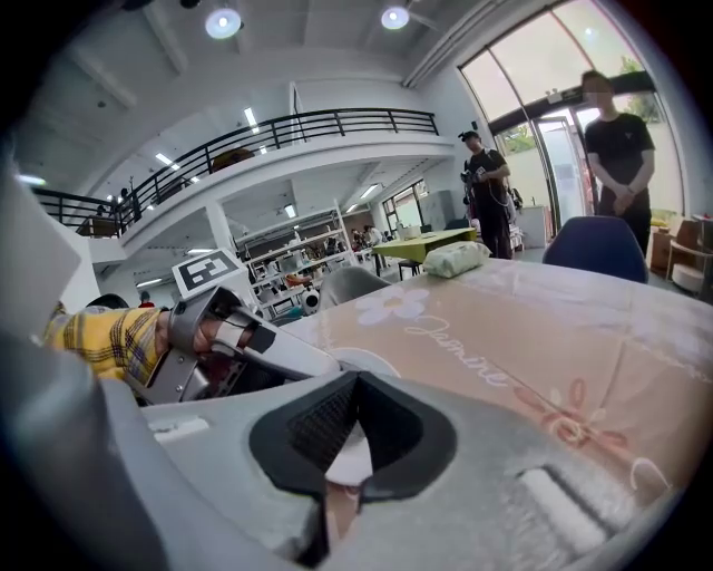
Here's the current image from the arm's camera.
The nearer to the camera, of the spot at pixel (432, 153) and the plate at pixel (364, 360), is the plate at pixel (364, 360).
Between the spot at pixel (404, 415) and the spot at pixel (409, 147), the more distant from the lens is the spot at pixel (409, 147).
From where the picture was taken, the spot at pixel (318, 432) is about 6 cm away.
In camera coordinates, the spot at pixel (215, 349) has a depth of 10 cm.
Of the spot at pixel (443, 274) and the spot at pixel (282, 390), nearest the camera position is the spot at pixel (282, 390).
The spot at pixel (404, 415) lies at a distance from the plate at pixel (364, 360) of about 14 cm.
